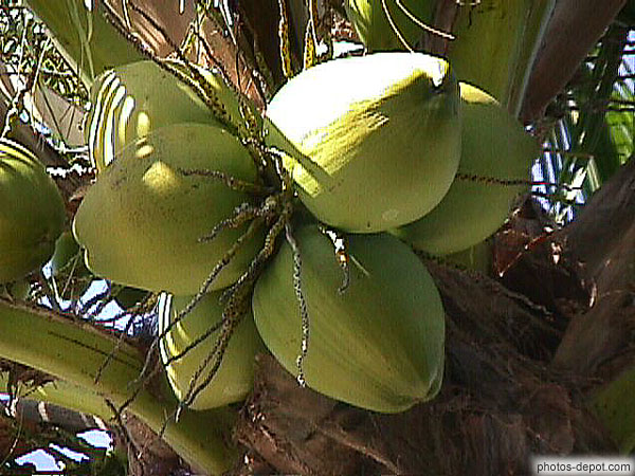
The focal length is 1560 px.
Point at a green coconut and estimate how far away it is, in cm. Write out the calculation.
Location: (369, 138)
Opposite edges: (270, 144), (458, 119)
Apparent size = √((458 - 270)² + (144 - 119)²) = 190 px
Physical size ≈ 21.0 cm
Depth = focal length · physical size / apparent size = 1560 · 21.0 / 190 = 172.4 cm
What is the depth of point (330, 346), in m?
1.80
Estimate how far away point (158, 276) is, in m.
1.80
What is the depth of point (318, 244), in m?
1.81
